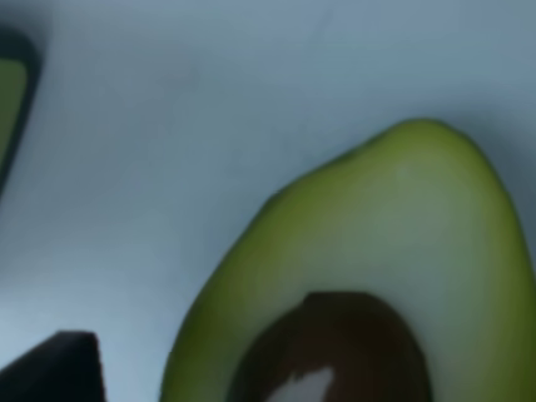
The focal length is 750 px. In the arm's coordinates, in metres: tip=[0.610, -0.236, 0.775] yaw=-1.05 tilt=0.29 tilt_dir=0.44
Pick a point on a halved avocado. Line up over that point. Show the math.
Halved avocado: pixel (368, 309)
Going straight down, the gripper lands at: (408, 363)
Offset right in the image ≈ -0.007 m
Offset up in the image ≈ 0.008 m
Image right, in the arm's axes = (cos(yaw), sin(yaw)) = (cos(-1.05), sin(-1.05)) = (0.498, -0.867)
Image up, in the arm's axes = (-sin(yaw), cos(yaw)) = (0.867, 0.498)
Move = offset right * image right + offset up * image up = -0.007 * (0.498, -0.867) + 0.008 * (0.867, 0.498) = (0.003, 0.010) m
Goal = tip + move = (0.610, -0.236) + (0.003, 0.010) = (0.613, -0.226) m
Distance to move = sqrt(0.003^2 + 0.010^2) = 0.010 m
Lined up to begin with (within 0.02 m)? 0.010 < 0.02, so yes
